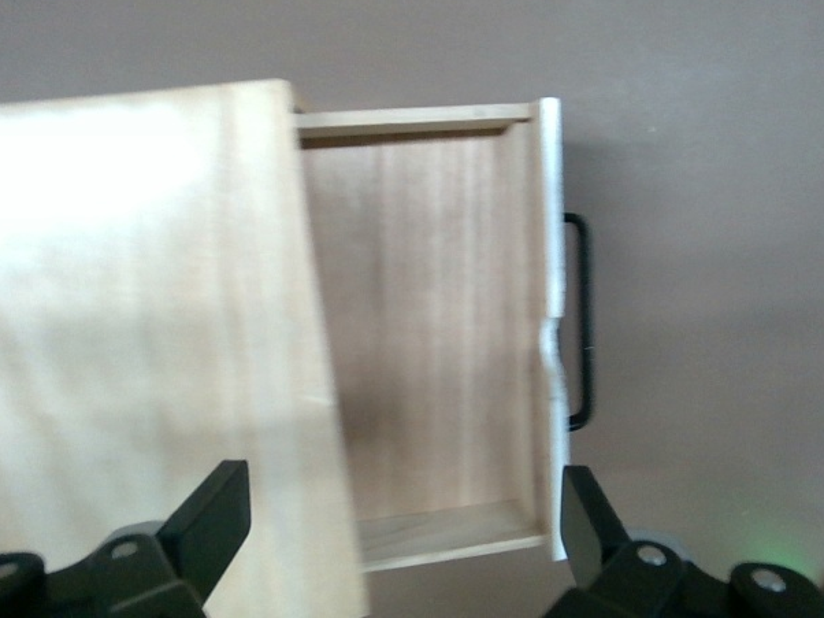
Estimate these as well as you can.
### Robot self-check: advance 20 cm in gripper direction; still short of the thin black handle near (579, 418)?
Yes.

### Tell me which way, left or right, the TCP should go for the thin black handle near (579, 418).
right

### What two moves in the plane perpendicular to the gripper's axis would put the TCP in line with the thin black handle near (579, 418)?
Right 15.6 cm / down 10.1 cm.

